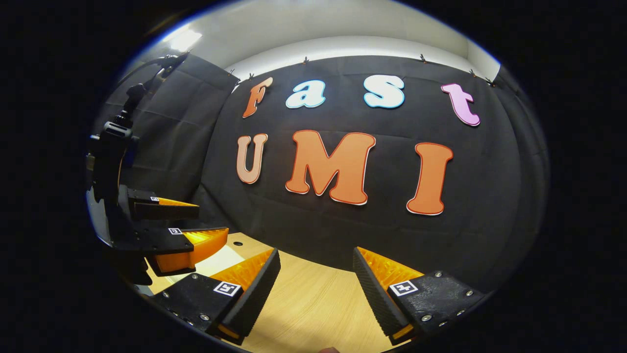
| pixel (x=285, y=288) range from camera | 42.9 cm |
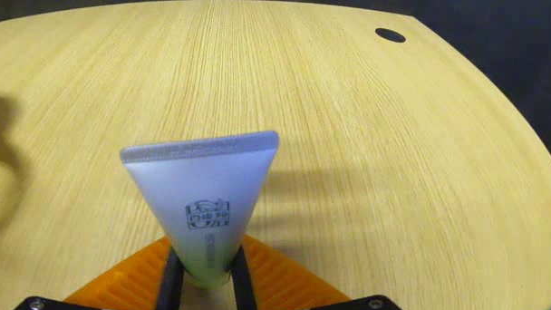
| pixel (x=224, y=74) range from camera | 29.3 cm |
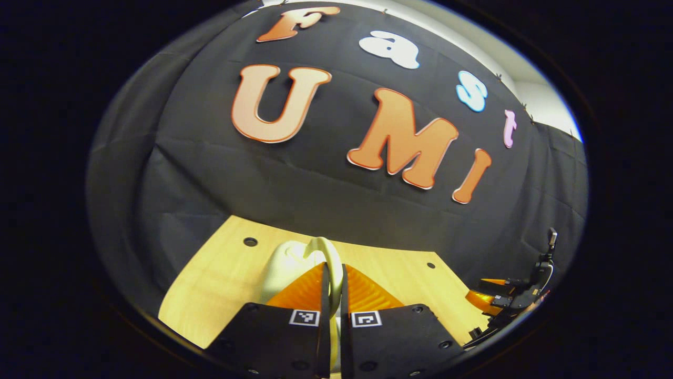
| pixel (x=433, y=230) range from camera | 73.3 cm |
